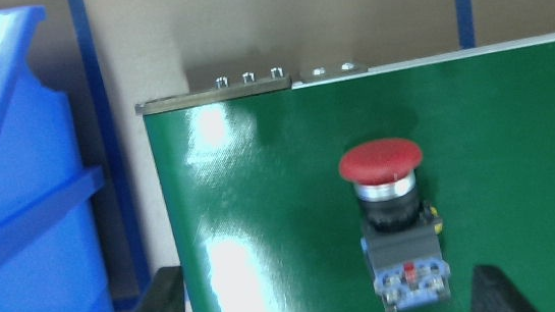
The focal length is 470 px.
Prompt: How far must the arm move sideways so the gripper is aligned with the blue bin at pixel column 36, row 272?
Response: Roughly 14.7 centimeters left for the blue bin at pixel column 36, row 272.

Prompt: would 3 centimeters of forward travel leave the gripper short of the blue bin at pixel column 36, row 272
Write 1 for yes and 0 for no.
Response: 1

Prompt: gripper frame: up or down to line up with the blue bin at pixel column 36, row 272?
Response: In the gripper frame, the vertical direction toward the blue bin at pixel column 36, row 272 is down.

